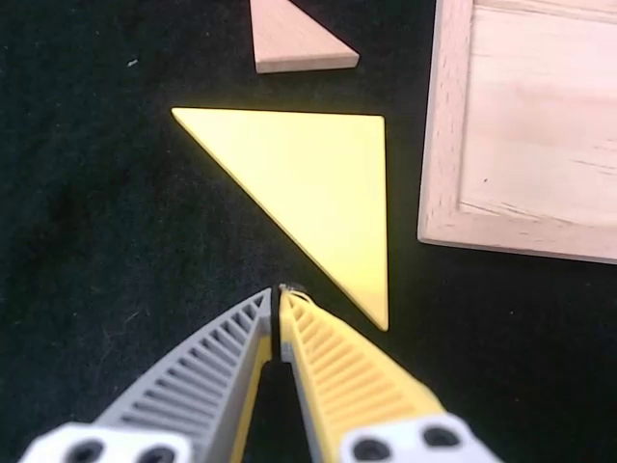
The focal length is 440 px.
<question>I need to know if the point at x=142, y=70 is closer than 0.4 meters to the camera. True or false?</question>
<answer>true</answer>
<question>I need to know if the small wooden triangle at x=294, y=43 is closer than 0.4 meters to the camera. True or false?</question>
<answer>true</answer>
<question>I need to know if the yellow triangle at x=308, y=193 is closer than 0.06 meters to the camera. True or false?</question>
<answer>false</answer>
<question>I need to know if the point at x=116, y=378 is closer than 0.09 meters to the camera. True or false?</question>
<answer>false</answer>
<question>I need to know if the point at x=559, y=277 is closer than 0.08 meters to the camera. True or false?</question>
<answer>false</answer>
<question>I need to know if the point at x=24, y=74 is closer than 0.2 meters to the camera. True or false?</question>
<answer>true</answer>
